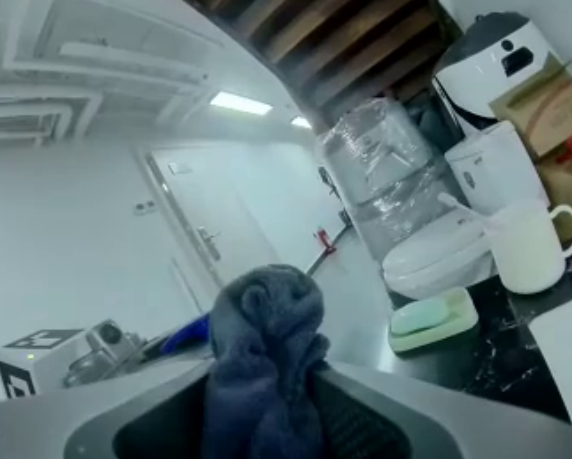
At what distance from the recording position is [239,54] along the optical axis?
7.482 ft

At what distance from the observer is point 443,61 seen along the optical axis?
1059 mm

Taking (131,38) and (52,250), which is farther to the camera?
(131,38)

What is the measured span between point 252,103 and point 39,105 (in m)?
2.35

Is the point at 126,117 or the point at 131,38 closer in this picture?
the point at 131,38

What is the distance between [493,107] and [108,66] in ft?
7.29

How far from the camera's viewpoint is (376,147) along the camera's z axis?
124.4 centimetres

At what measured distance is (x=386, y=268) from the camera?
105.5 centimetres

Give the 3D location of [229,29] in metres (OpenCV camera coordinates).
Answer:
(-0.341, -1.260, 1.428)

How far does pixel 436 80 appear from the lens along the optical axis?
118.6 cm

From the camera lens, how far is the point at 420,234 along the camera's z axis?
1115 mm

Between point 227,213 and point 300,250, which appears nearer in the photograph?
point 227,213

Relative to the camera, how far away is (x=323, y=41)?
5.602 feet

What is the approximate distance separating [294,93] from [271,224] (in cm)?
161.7

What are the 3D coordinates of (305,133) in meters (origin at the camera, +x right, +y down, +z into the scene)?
(0.417, -1.996, 5.409)

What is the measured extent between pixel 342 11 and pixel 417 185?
4.455ft

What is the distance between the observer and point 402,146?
120.5 centimetres

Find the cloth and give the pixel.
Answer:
(261, 378)
